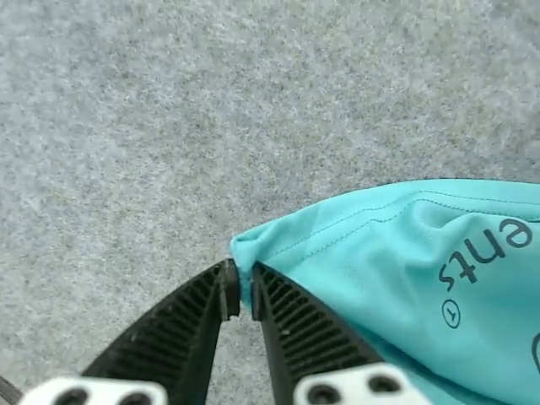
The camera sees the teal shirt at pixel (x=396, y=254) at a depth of 14.9 centimetres.
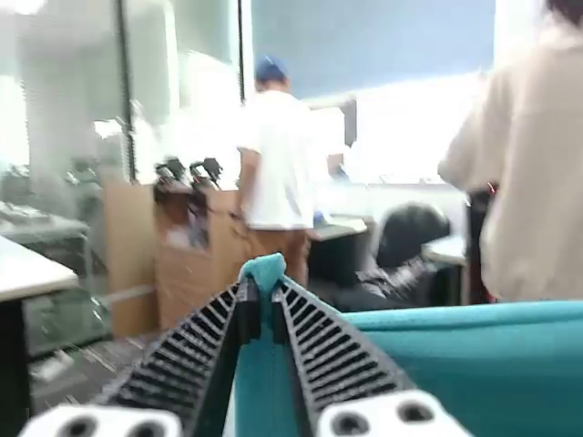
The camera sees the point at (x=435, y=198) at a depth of 232.5 centimetres.
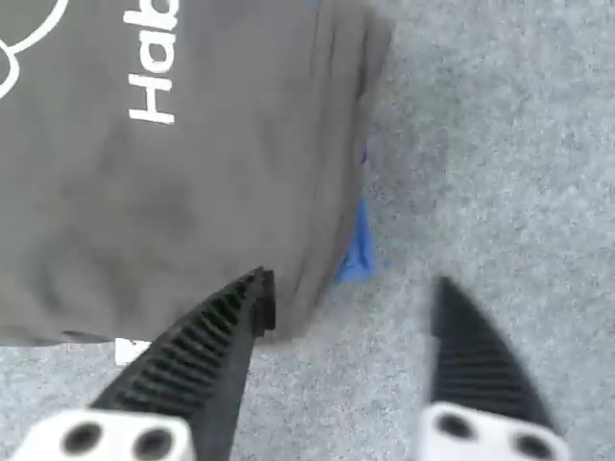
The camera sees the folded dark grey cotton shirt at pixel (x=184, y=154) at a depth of 20.4 centimetres.
